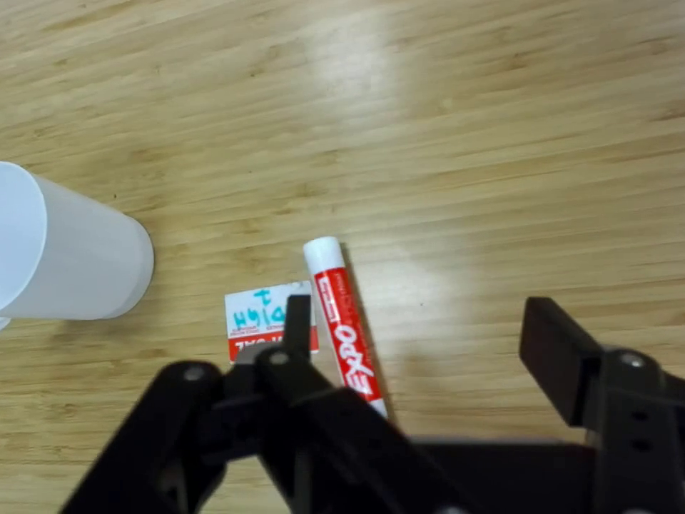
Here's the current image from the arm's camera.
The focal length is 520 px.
Input: Say the depth of pixel (535,253).
Output: 0.248 meters
Input: Pixel (98,143) closer than pixel (506,373)?
Output: Nope
Input: Checking: how far is pixel (174,48) from my camera right now?
Output: 0.325 meters
Input: What's the depth of pixel (453,209) in this frame?
Output: 0.262 meters
Input: Does pixel (611,407) lie farther from the camera than pixel (650,367)?
Output: Nope
